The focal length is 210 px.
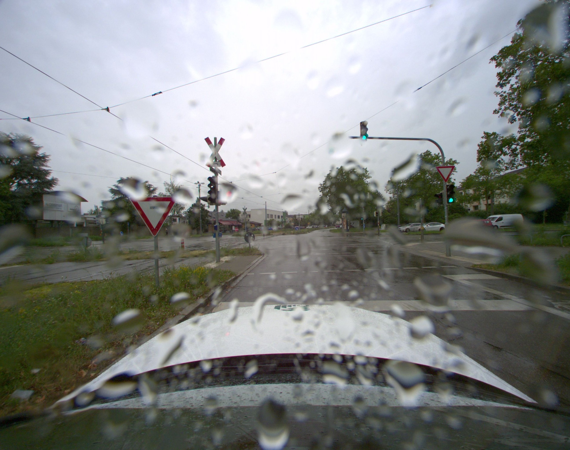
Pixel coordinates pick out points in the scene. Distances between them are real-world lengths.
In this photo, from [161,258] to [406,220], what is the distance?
204ft

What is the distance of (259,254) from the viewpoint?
10.9 meters

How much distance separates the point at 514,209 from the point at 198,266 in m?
76.1

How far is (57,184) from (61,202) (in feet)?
16.3

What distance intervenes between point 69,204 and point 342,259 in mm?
59766

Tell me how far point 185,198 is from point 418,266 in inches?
2043

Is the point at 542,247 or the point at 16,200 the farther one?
the point at 16,200

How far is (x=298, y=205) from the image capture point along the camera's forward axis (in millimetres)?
36218

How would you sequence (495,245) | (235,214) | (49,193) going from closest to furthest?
(495,245)
(49,193)
(235,214)

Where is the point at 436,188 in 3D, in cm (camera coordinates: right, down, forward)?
(2533, -599, 3661)

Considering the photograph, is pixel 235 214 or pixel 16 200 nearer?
pixel 16 200

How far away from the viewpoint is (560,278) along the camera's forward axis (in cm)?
500

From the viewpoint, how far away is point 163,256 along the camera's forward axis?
436 inches

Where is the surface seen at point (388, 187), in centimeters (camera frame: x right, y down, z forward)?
(1901, -692, 4088)

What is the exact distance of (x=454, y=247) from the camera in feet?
38.3

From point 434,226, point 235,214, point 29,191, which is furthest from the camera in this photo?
point 235,214

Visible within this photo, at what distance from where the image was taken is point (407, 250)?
11828mm

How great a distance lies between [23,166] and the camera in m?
34.5

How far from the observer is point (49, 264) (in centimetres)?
968

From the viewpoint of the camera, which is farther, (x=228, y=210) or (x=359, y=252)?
(x=228, y=210)

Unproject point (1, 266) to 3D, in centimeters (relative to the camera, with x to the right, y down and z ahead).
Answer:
(-1292, 189, 958)

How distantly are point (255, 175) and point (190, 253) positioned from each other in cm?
628

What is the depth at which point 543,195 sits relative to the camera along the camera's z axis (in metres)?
38.4
